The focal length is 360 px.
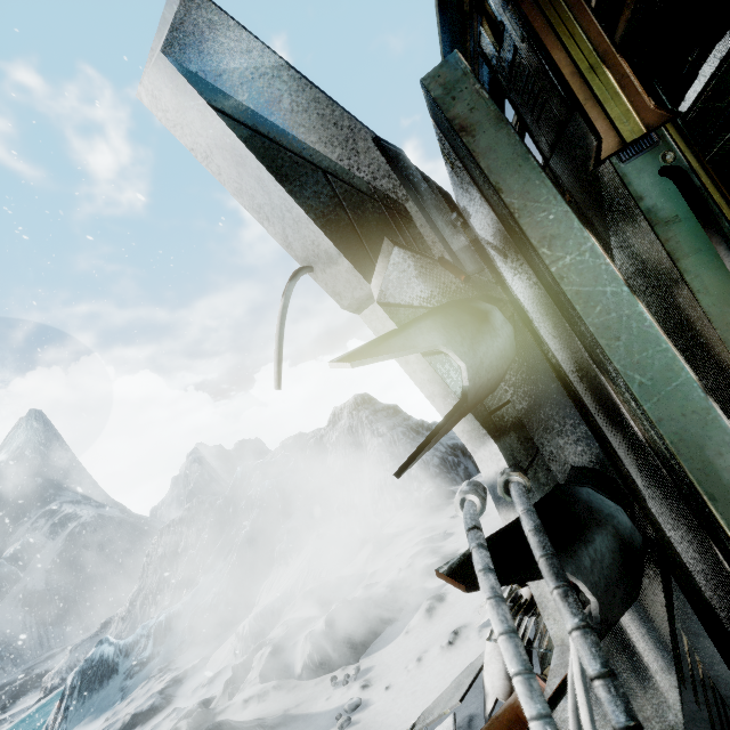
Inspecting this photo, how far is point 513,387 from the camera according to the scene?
1666 millimetres

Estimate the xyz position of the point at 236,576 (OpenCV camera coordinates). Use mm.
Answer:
(-4296, 7083, 12219)

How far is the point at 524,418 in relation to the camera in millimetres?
1649

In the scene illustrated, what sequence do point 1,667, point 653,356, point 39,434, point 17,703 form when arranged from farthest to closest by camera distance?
point 39,434, point 1,667, point 17,703, point 653,356

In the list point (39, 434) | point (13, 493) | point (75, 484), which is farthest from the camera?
point (39, 434)

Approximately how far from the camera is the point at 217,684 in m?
7.79

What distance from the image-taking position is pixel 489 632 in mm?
2939

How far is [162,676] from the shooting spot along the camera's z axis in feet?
30.3

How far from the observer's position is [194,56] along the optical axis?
92 cm

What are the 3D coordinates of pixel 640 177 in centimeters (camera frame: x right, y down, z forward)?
(70, -47, 92)

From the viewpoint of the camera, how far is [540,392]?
63.2 inches

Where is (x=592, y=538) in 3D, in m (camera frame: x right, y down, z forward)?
(0.64, 0.49, 1.02)

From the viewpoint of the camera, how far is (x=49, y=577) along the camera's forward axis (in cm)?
3372

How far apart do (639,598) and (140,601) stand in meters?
23.8

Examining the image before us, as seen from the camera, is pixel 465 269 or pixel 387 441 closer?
pixel 465 269

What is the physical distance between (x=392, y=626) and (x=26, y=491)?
64159 mm

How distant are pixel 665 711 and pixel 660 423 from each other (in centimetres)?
62

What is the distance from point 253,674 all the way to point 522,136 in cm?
706

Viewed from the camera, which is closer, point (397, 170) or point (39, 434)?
point (397, 170)

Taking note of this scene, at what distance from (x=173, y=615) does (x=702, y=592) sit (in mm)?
14863

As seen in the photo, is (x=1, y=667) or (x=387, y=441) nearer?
(x=387, y=441)

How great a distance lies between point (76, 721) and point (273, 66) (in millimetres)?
14988

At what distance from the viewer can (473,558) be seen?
927 millimetres
